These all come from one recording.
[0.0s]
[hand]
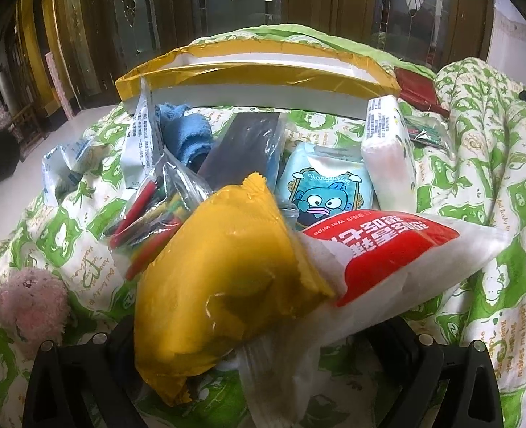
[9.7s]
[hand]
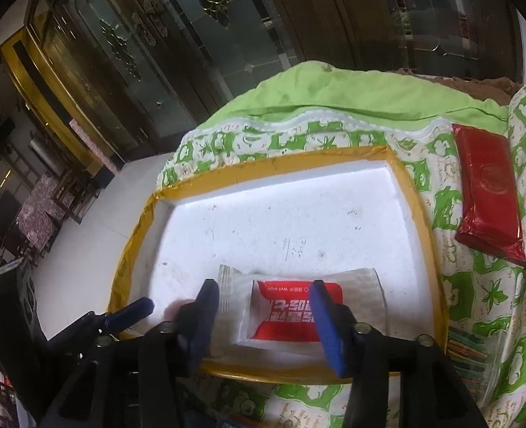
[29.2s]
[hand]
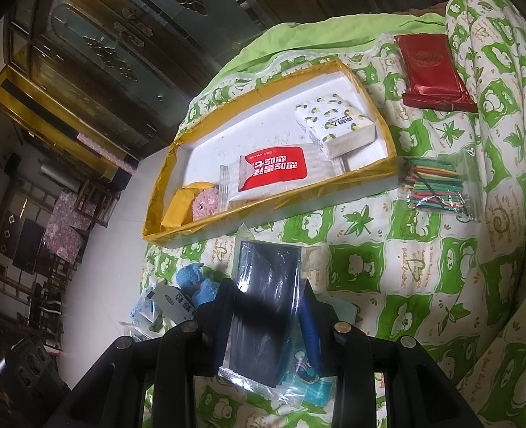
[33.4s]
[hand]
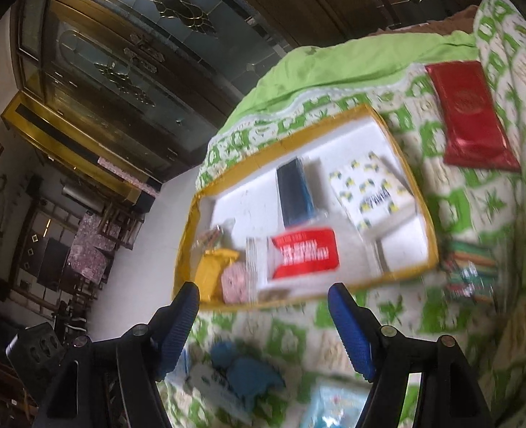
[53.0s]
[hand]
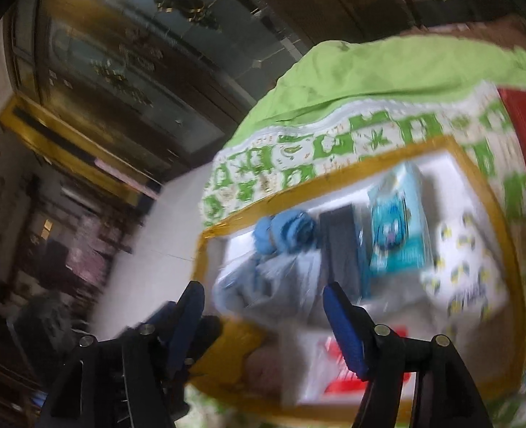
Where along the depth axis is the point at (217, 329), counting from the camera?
14.0 centimetres
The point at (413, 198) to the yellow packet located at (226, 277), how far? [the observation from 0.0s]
11.8 centimetres
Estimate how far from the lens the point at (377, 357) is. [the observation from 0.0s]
7.0 centimetres
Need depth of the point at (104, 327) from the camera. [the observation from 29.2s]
142.7 centimetres
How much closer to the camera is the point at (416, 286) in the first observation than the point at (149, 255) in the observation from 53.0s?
182.4 centimetres
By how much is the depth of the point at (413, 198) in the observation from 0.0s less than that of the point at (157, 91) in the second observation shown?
110.4 centimetres
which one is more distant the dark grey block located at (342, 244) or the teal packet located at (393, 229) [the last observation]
the dark grey block
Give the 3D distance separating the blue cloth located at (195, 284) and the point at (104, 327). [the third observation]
205.5 centimetres
